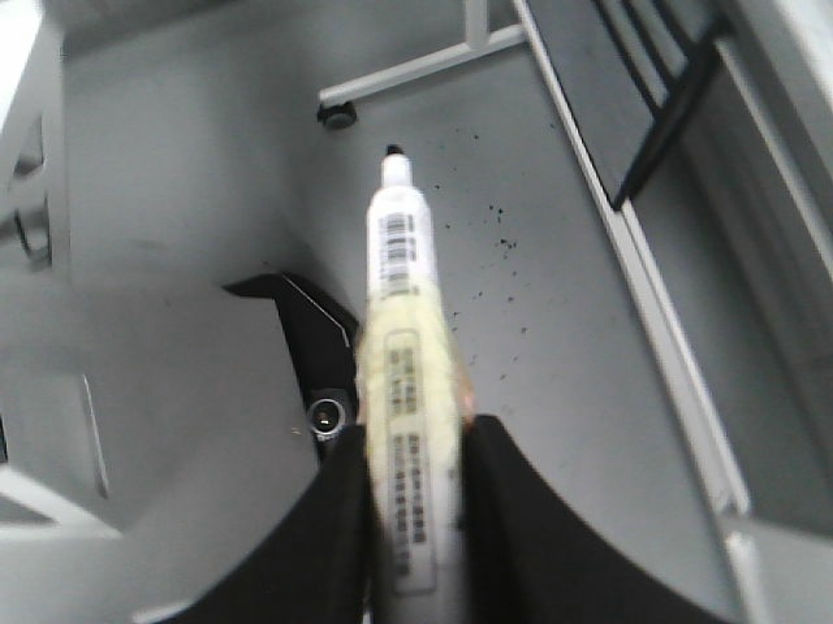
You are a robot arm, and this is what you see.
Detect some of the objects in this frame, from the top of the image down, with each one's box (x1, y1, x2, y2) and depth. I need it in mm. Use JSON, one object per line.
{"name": "white metal frame", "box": [319, 0, 526, 107], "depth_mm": 1060}
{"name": "white metal frame", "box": [513, 0, 833, 624], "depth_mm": 514}
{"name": "white metal frame", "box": [0, 0, 69, 277], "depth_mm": 392}

